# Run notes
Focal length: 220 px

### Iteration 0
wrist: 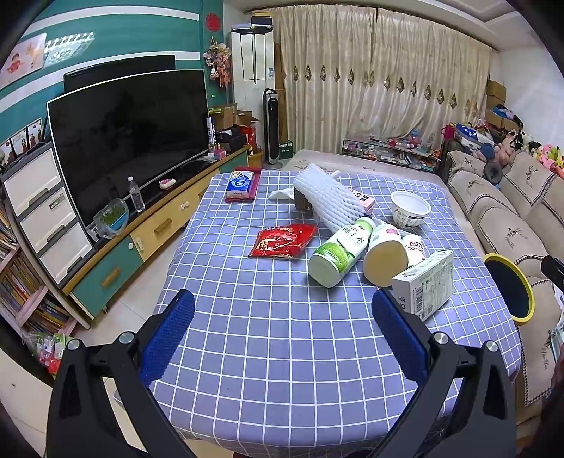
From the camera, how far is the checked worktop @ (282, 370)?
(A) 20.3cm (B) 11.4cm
A
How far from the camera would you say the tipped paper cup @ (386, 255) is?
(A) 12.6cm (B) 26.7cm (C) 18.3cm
B

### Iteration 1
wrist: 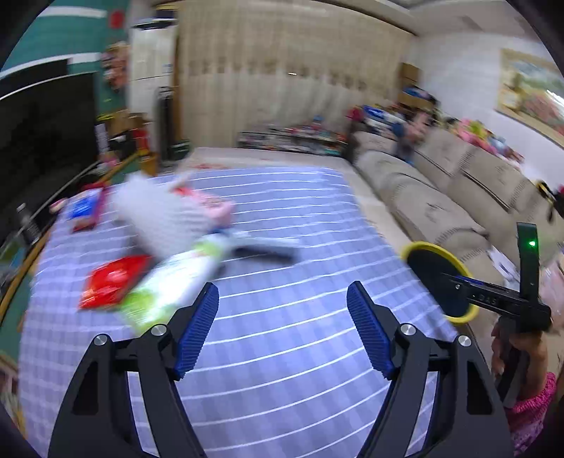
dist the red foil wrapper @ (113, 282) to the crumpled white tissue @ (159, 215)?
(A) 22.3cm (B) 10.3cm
B
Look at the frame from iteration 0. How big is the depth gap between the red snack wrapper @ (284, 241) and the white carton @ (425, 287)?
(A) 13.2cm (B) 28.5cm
A

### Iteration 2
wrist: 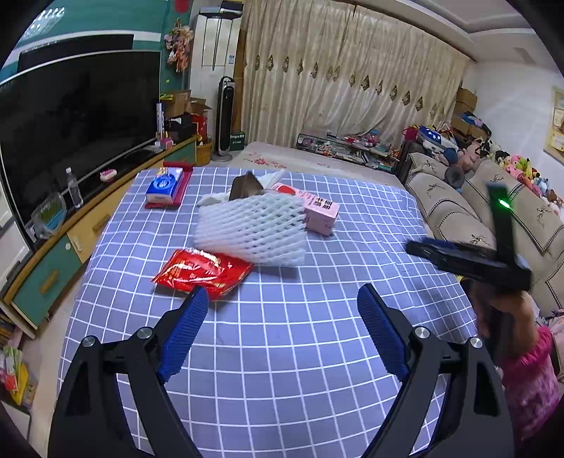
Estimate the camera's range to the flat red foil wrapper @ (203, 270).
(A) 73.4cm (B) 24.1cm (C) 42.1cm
B
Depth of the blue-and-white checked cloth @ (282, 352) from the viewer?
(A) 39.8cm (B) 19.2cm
B
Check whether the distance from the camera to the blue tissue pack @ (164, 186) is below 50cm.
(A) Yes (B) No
A
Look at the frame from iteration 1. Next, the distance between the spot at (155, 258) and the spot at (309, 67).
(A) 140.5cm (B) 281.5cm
B

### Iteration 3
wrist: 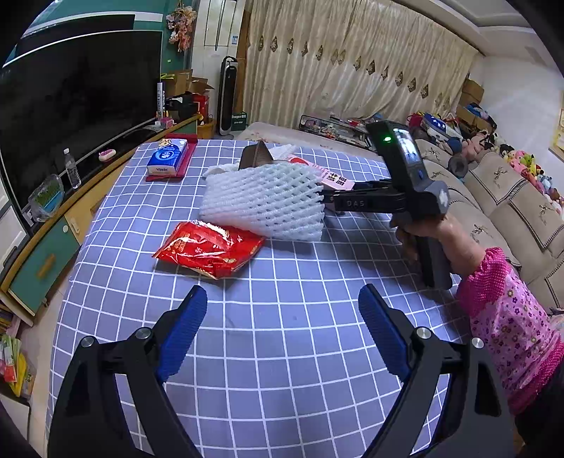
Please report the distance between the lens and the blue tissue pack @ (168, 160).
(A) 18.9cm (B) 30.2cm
B
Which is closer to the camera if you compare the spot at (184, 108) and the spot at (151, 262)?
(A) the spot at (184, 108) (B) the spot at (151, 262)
B
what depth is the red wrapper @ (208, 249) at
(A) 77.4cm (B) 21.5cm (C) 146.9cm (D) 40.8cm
B
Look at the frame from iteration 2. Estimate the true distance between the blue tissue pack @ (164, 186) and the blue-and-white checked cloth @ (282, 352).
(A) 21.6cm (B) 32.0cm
B
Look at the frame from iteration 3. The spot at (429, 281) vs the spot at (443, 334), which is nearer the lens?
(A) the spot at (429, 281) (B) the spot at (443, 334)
B
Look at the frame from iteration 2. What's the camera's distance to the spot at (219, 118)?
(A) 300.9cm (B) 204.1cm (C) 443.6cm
B
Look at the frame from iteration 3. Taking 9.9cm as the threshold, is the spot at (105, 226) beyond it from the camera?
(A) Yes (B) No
A
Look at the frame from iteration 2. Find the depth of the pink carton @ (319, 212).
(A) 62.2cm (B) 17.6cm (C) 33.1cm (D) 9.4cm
C
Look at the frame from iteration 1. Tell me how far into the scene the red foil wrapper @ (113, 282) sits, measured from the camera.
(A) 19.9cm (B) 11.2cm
A
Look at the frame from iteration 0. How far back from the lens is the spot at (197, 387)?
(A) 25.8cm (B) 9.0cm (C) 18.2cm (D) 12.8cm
C
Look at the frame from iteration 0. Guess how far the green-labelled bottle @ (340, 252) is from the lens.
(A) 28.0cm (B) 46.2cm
A
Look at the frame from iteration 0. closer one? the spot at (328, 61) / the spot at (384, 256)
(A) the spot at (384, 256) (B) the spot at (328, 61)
A
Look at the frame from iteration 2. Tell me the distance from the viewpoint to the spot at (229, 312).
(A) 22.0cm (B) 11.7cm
A
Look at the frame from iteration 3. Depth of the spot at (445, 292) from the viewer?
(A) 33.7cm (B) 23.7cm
B
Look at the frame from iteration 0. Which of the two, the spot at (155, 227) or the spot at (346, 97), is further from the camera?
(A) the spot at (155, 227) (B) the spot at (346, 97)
B
